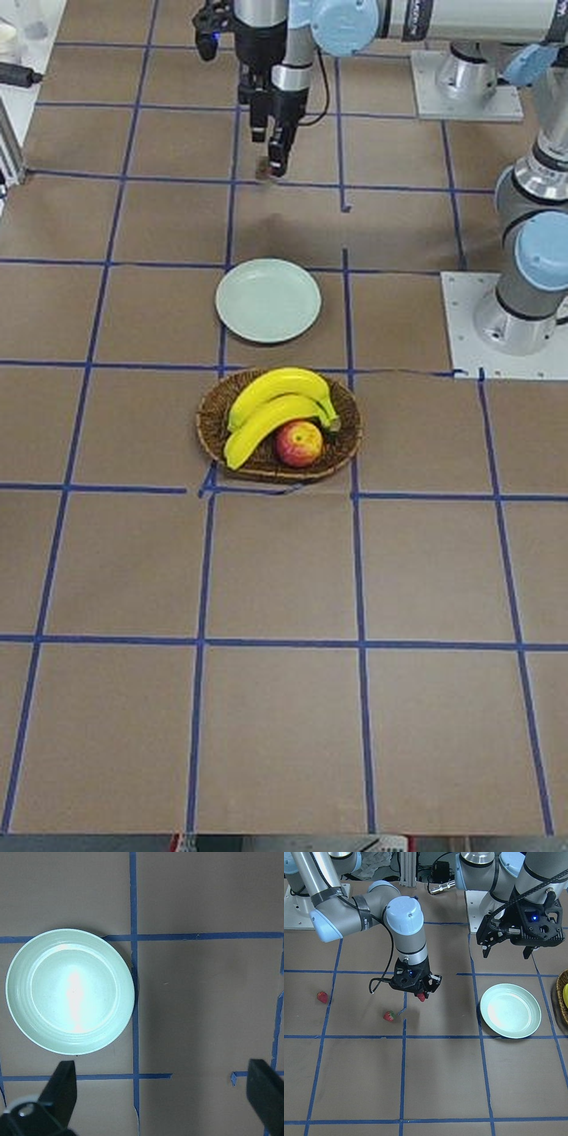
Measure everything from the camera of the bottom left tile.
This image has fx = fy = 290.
Operator: will need to grip the plate at (71,990), how wide is it
Roughly is fine.
Robot: 20 centimetres.
Operator: Depth reading at the plate at (71,990)? Roughly is fine.
Robot: 46 centimetres.
